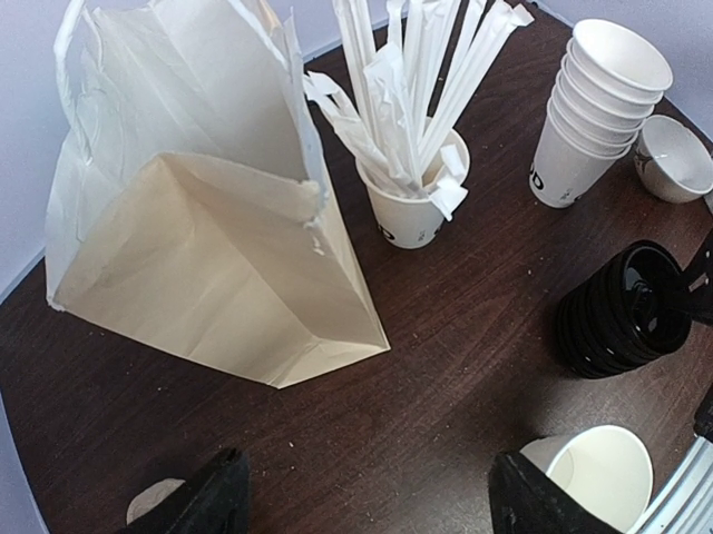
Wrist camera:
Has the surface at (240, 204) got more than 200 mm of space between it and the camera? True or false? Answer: false
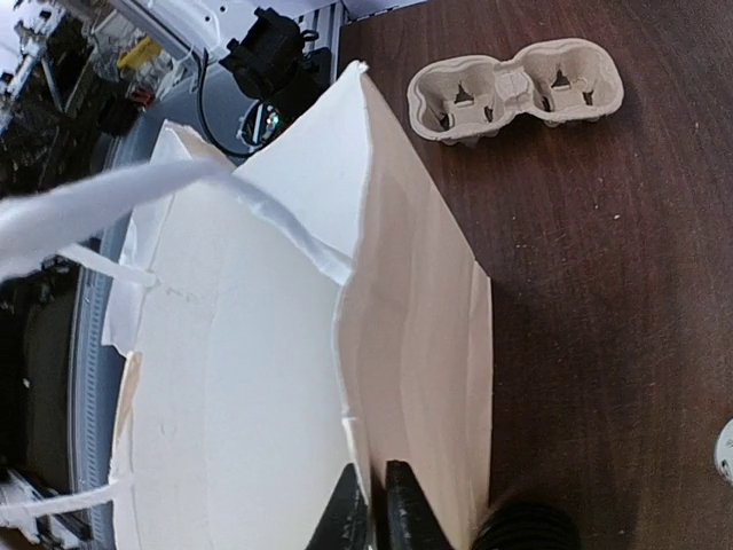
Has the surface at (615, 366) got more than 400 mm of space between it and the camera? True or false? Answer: false
